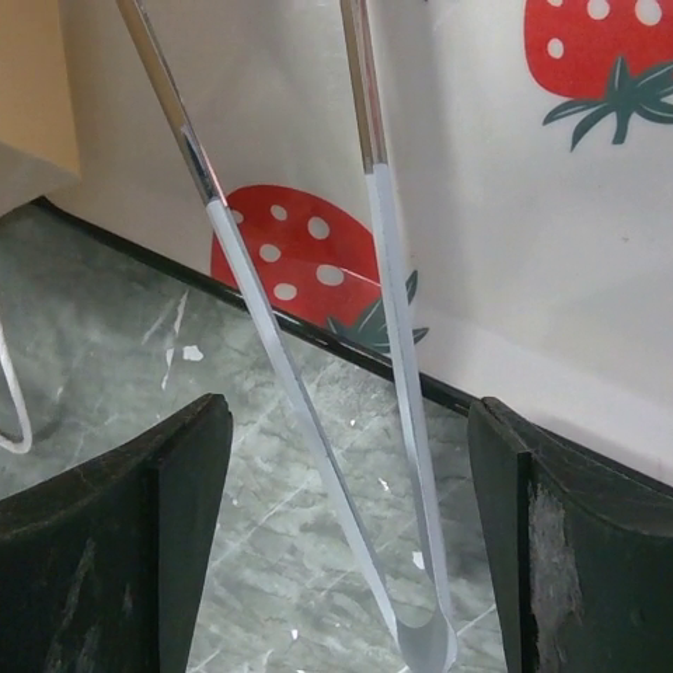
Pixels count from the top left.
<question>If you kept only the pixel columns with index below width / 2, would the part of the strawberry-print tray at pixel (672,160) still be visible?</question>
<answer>no</answer>
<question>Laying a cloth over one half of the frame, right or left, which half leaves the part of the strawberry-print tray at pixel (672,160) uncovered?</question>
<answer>left</answer>
